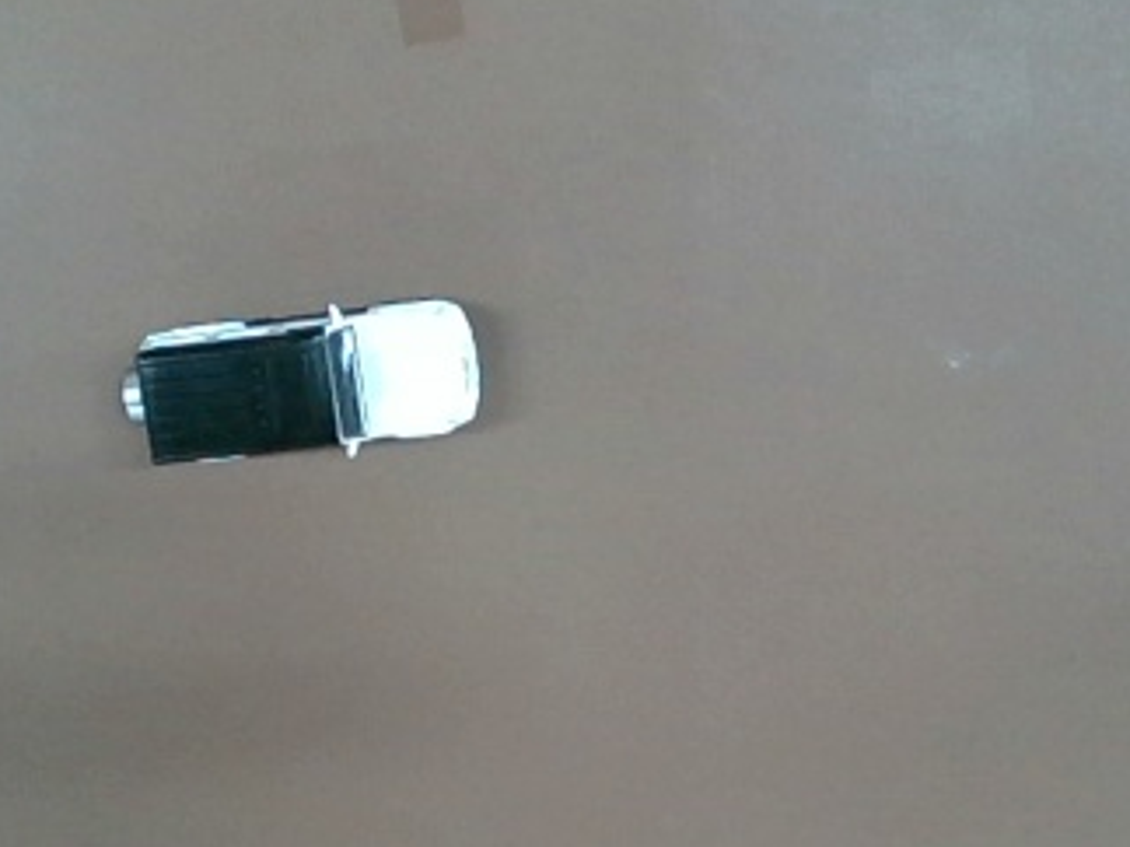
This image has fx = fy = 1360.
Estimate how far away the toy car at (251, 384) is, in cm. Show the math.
Actual size ≈ 13.4 cm
Edge pixels: (123, 392), (476, 371)
Size in pixels = sqrt((476 - 123)^2 + (392 - 371)^2) = 354 px
Distance from the camera = focal length * actual size / size in pixels = 1360 * 13.4 / 354 = 51.5 cm
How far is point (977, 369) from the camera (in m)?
0.529
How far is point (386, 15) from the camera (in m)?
0.516
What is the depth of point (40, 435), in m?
0.552
